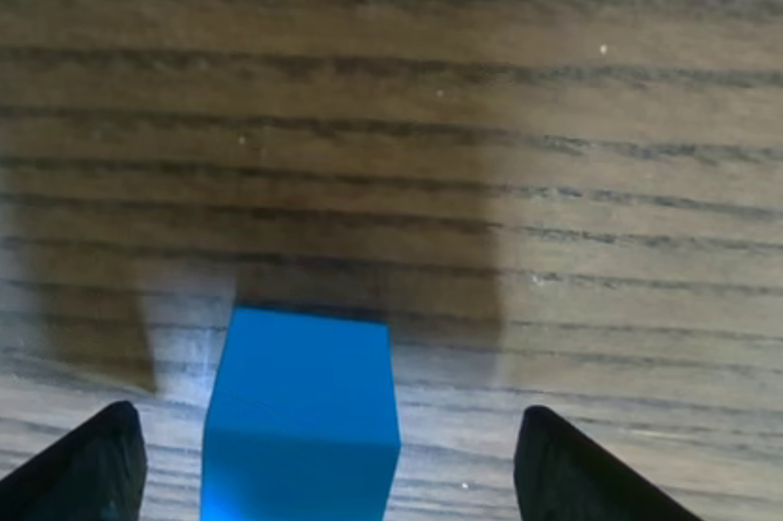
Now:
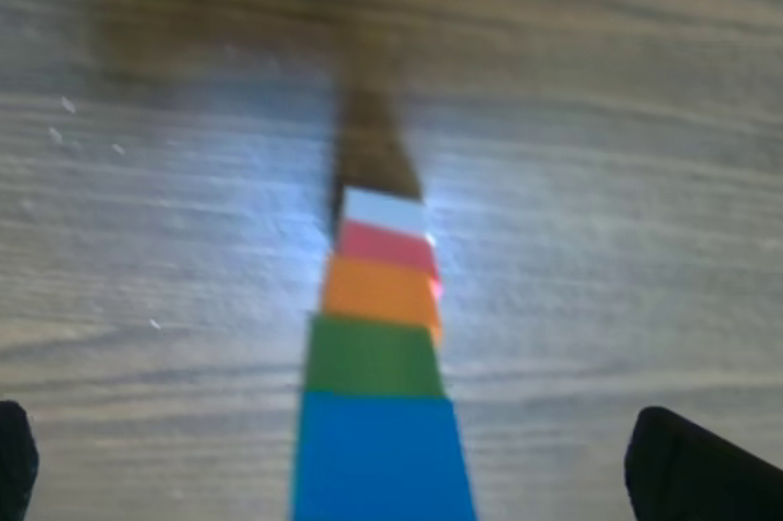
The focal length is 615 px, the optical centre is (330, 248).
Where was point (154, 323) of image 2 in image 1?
out of view
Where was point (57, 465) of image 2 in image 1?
out of view
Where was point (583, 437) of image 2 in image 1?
out of view
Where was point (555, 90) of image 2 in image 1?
out of view
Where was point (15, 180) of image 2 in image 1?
out of view
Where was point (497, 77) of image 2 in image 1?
out of view
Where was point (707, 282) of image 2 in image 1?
out of view
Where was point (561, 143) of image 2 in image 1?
out of view
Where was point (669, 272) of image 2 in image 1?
out of view
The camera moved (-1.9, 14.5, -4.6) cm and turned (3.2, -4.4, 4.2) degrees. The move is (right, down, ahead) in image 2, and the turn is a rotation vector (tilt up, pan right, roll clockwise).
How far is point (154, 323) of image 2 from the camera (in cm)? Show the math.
Match in image 1: out of view, so can't triangulate
Depth ≈ 22.2 cm
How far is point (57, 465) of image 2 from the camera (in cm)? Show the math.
Match in image 1: out of view, so can't triangulate
Depth ≈ 25.2 cm
